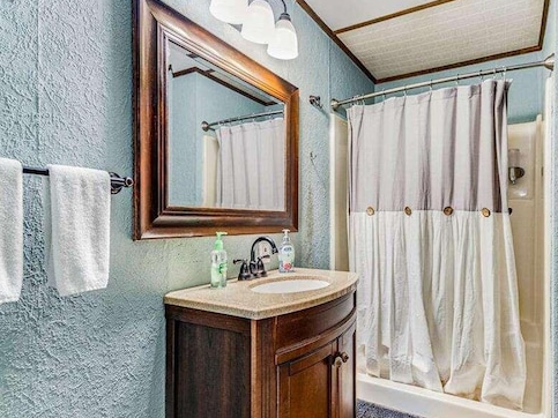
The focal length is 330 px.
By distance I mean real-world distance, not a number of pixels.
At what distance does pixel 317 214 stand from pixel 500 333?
1264mm

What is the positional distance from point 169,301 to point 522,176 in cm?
231

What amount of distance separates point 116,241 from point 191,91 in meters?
0.63

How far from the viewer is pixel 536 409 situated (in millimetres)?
1629

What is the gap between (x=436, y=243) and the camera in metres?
1.91

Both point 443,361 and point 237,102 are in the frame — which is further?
point 443,361

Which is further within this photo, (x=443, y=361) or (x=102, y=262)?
(x=443, y=361)

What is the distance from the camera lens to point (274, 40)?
1519mm

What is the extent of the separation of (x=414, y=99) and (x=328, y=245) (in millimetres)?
1071

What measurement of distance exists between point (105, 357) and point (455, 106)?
81.2 inches

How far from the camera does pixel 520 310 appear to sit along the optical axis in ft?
6.83

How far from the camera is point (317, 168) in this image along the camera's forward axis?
208cm

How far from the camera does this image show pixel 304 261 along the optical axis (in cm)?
193

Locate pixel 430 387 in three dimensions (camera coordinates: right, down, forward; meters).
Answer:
(0.91, 1.07, 1.85)

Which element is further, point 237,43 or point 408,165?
point 408,165

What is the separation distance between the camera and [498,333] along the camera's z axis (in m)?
1.71

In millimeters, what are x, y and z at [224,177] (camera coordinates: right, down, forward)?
(-230, -136, 1478)

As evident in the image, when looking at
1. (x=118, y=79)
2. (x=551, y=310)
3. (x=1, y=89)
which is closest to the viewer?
(x=1, y=89)

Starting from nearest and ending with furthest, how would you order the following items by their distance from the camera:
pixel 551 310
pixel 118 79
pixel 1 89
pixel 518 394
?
1. pixel 1 89
2. pixel 118 79
3. pixel 551 310
4. pixel 518 394

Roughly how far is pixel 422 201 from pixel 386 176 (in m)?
0.28

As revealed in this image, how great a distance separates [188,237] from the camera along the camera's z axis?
1.28m

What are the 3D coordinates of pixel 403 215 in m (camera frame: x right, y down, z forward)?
(0.79, 0.04, 2.01)

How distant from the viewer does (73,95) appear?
973mm
